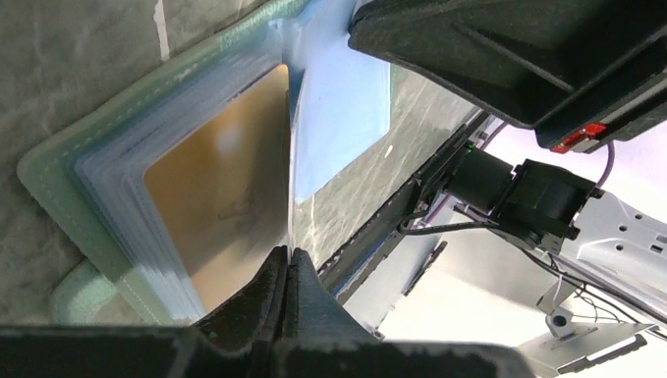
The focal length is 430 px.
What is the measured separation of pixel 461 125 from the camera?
47.8cm

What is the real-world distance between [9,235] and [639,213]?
0.479 m

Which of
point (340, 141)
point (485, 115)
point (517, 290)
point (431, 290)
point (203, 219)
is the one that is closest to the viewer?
point (203, 219)

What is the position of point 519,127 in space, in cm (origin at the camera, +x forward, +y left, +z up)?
(17.3, -7.3, 2.4)

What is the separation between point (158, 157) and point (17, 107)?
1.15 inches

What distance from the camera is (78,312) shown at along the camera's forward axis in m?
0.119

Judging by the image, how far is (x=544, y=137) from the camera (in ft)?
0.563

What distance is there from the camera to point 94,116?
9.4 cm

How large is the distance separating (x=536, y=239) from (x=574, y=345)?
500 mm

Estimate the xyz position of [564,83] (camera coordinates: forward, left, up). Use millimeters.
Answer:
(154, -81, 37)

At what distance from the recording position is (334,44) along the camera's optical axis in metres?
0.158

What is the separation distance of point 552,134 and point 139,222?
0.151 m

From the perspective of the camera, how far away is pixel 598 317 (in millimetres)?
854

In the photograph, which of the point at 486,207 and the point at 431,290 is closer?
the point at 486,207

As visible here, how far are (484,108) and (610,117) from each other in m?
0.042

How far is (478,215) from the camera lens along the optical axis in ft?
2.035

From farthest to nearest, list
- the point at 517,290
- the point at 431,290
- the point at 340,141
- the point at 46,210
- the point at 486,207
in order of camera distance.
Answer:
the point at 431,290 → the point at 517,290 → the point at 486,207 → the point at 340,141 → the point at 46,210

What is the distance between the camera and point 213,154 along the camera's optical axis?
11.5 cm

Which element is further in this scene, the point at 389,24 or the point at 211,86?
the point at 389,24

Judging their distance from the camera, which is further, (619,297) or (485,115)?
(619,297)

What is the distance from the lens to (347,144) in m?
0.203

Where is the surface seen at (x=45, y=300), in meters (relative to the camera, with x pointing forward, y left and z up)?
(0.111, 0.079, -0.031)

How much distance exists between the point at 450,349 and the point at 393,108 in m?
0.243
